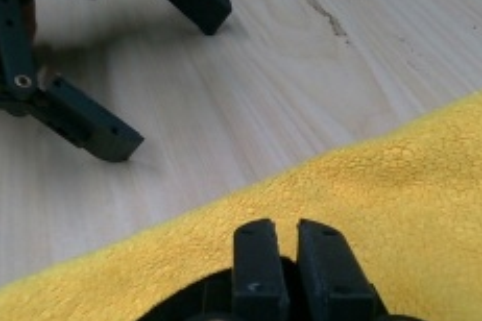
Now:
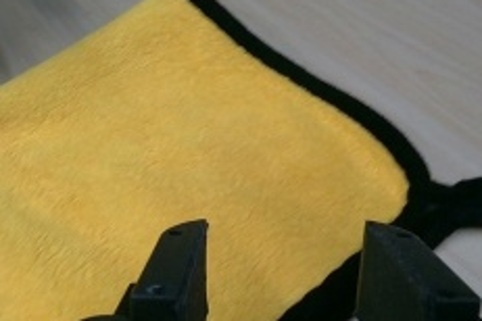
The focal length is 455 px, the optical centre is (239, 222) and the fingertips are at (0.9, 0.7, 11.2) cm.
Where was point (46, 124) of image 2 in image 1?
out of view
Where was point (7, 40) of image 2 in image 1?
[369, 51]
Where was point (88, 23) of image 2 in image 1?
[476, 41]
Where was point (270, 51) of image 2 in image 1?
out of view
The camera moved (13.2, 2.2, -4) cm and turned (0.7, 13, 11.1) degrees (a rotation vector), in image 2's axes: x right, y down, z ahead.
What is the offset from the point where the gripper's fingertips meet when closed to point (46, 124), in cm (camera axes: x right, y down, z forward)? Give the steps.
Same point in image 1: out of view, so can't triangulate
Depth: about 20.8 cm
Right of the camera = (x - centre x) * depth / focal length = (46 - 239) * 20.8 / 455 = -8.8 cm
Down from the camera = (y - centre y) * depth / focal length = (124 - 222) * 20.8 / 455 = -4.5 cm
Offset = (right, down, depth) - fingertips = (-8.8, -4.5, 20.8) - (0.9, 0.7, 11.2) = (-9.7, -5.2, 9.6) cm
Is that point where the fingertips would close? no
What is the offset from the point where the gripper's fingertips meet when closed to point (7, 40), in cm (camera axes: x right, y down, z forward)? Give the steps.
Same point in image 1: (369, 51)
Lens distortion: small
Corrected for the turn = (369, 51) rotated by (-0.7, -13, -11.1) degrees = (230, 51)
Parallax in x = 230 - 7 = 223 px
Pixels from centre = 230 - 239 = -9 px
Depth = (focal length * move right - pixels from centre * move ahead) / parallax = (455 * 13.2 - (-9) * (-4)) / 223 = (6006 - 36) / 223 = 5970 / 223 = 26.8 cm
Right of the camera: about -13.8 cm
Down from the camera: about -10.8 cm
Offset = (right, down, depth) - fingertips = (-13.8, -10.8, 26.8) - (0.9, 0.7, 11.2) = (-14.7, -11.5, 15.6) cm
Is that point where the fingertips would close? no
